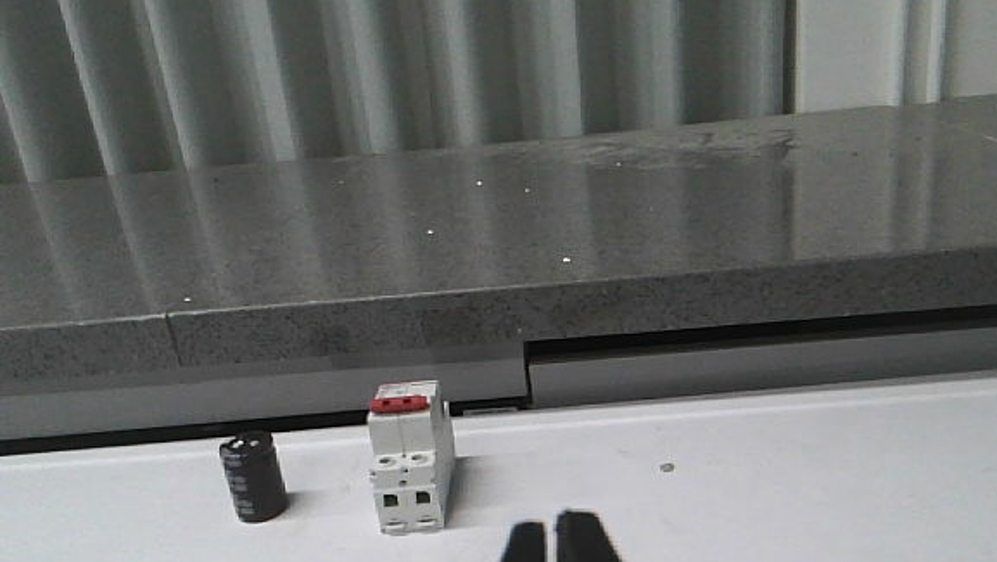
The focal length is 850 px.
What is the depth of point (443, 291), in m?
0.556
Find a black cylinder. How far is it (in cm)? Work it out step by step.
Location: (253, 476)
Endpoints: (242, 433), (265, 520)
Size in the image = sqrt((265 - 242)^2 + (520 - 433)^2) = 90 px
Real size ≈ 5.2 cm
Distance from the camera = focal length * real size / size in the image = 850 * 5.2 / 90 = 49.1 cm
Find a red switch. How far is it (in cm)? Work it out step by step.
Location: (412, 460)
Endpoints: (410, 383), (415, 530)
Size in the image = sqrt((415 - 410)^2 + (530 - 383)^2) = 147 px
Real size ≈ 8.2 cm
Distance from the camera = focal length * real size / size in the image = 850 * 8.2 / 147 = 47.4 cm
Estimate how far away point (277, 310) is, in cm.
55.6
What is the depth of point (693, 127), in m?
1.065
